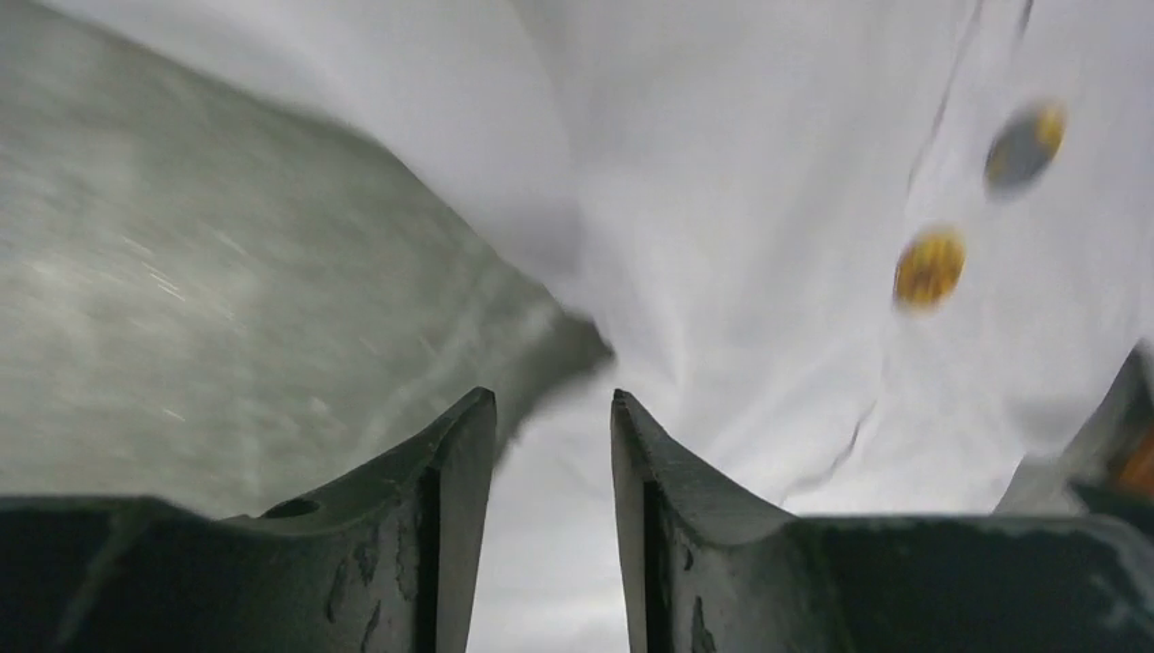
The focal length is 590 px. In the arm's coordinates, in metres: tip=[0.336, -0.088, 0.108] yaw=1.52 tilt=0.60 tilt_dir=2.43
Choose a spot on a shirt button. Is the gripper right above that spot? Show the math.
Shirt button: pixel (931, 261)
Going straight down, the gripper lands at: (465, 279)
Offset right in the picture ≈ 0.256 m
Offset up in the picture ≈ -0.019 m (as if seen from straight overhead; perspective puts the point's pixel above the landing spot)
Picture right, in the arm's axes = (cos(yaw), sin(yaw)) = (cos(1.52), sin(1.52)) = (0.051, 0.999)
Picture up, in the arm's axes = (-sin(yaw), cos(yaw)) = (-0.999, 0.051)
Move = offset right · picture right + offset up · picture up = 0.256 · (0.051, 0.999) + (-0.019) · (-0.999, 0.051) = (0.032, 0.255) m
New position = tip + move = (0.336, -0.088) + (0.032, 0.255) = (0.368, 0.167) m
Distance to move = √(0.032² + 0.255²) = 0.257 m
Lined up (within 0.02 m)? 0.257 ≥ 0.02, so no
